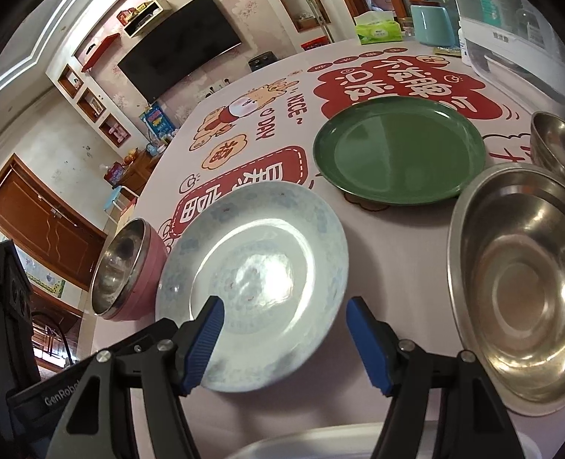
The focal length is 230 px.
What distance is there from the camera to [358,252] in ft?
0.54

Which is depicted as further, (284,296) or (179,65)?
(179,65)

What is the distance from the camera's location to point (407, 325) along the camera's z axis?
4.68 inches

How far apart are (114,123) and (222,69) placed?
1334 mm

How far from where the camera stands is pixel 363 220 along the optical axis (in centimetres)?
17.5

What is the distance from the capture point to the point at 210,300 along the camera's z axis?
0.357 ft

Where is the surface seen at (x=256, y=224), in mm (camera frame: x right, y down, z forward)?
(-25, -5, 216)

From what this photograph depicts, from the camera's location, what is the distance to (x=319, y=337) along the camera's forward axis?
0.371ft

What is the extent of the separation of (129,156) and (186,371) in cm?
261.3

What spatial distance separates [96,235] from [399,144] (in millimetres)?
3645

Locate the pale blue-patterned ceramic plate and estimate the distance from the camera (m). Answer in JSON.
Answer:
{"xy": [255, 277], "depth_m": 0.189}

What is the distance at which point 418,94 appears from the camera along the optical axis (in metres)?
0.24

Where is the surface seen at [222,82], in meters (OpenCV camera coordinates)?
(-0.552, -1.358, 1.726)

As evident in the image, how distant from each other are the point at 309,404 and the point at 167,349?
0.336ft

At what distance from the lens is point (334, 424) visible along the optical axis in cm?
10.1

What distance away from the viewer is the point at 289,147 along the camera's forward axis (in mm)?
280

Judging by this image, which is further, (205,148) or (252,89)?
(252,89)

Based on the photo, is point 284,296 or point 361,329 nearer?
point 361,329
